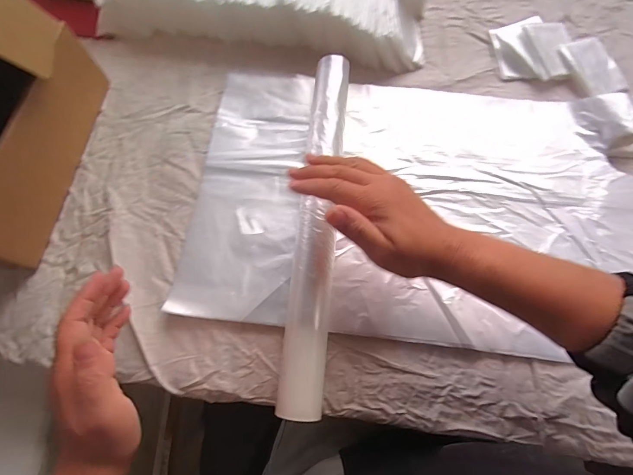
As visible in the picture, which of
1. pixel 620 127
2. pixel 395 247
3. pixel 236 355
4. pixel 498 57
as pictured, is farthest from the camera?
pixel 498 57

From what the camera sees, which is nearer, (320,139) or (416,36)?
(320,139)

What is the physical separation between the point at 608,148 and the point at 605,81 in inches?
3.96

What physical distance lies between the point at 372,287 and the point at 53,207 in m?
0.360

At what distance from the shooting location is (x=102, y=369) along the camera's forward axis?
211 mm

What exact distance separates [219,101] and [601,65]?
0.490 m

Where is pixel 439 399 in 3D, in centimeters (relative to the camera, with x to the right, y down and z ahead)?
(11.5, 15.2, 31.2)

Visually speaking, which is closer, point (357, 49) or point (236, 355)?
point (236, 355)

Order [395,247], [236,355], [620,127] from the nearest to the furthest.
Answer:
[395,247] < [236,355] < [620,127]

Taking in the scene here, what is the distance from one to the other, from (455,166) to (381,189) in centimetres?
18.1

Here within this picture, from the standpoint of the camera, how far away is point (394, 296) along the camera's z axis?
13.24 inches

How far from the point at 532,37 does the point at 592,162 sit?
186 mm

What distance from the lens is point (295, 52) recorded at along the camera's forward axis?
0.450m

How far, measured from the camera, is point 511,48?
17.28 inches

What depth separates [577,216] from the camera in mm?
363

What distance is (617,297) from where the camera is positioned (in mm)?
215

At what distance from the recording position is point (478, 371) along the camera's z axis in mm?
317

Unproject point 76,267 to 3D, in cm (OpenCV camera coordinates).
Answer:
(-25.4, 3.2, 35.1)

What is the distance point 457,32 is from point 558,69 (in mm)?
140

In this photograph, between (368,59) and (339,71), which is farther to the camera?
(368,59)

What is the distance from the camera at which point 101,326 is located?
27.2cm

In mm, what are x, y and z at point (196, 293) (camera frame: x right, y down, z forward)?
(-120, 56, 332)

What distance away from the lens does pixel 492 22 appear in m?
0.470
